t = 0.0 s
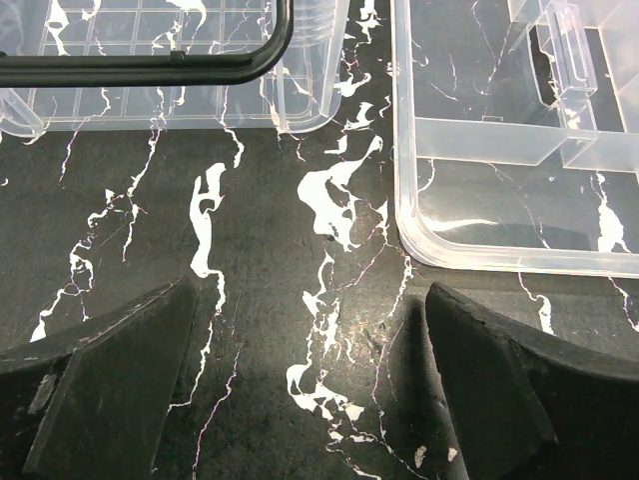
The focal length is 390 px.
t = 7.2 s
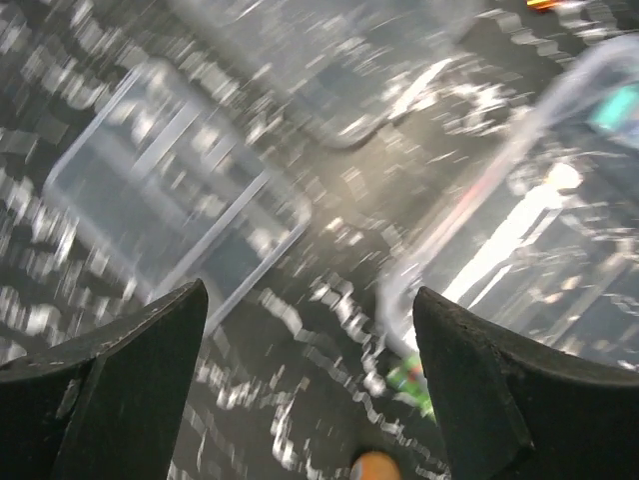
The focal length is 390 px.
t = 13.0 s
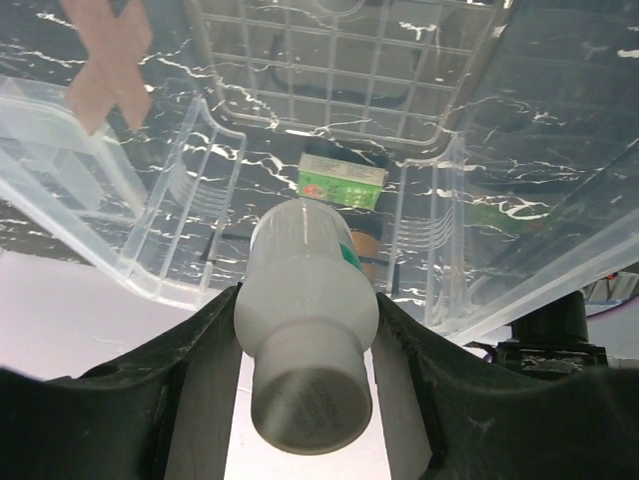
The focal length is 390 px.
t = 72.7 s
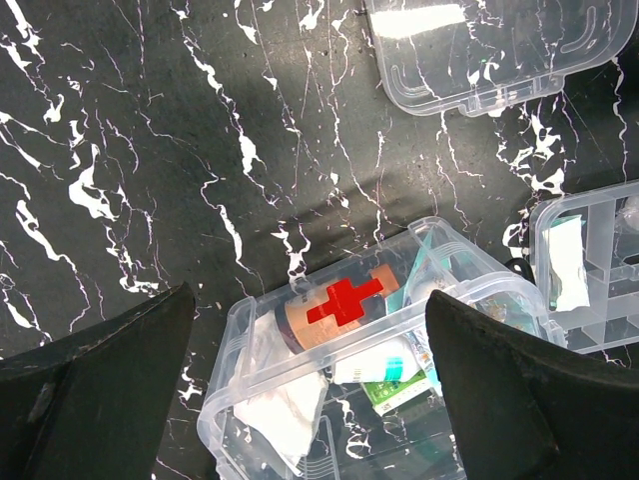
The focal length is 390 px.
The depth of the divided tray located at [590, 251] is 342 mm.
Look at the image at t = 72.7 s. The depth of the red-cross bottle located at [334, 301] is 280 mm.
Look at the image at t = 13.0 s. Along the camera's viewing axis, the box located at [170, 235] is 463 mm out.
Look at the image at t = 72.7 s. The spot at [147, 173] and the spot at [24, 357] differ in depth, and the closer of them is the spot at [24, 357].
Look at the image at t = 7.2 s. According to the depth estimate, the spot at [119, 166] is 370 mm from the camera.
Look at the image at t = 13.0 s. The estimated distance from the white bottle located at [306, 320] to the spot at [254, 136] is 189 mm.
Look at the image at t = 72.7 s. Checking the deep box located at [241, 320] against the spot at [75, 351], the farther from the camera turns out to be the deep box located at [241, 320].
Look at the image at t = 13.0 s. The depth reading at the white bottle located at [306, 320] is 106 mm.
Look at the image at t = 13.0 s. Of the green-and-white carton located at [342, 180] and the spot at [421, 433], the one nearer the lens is the spot at [421, 433].
